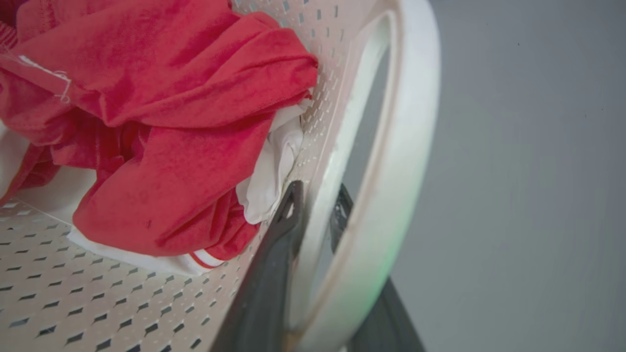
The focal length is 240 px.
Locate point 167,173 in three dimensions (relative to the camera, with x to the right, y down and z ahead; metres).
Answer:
(-0.095, 0.000, 0.158)

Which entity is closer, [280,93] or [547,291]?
[280,93]

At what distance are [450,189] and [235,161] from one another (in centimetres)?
40.3

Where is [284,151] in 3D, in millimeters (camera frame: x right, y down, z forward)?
(-21, -17, 186)

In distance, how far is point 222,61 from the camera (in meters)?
0.161

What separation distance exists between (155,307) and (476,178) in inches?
19.81

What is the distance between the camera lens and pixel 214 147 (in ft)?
0.531

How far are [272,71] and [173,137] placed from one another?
0.258ft

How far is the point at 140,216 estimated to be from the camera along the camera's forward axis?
0.160 metres

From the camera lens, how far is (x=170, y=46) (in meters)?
0.159

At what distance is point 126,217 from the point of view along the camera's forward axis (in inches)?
6.37

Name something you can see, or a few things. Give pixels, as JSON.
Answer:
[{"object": "laundry basket", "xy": [415, 122]}]

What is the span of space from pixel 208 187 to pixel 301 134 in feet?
0.255

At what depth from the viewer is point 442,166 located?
434 mm

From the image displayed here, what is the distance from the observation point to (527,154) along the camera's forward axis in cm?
45.4

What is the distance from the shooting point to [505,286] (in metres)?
0.394

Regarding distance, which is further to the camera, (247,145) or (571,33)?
(571,33)

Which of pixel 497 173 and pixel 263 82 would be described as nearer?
pixel 263 82
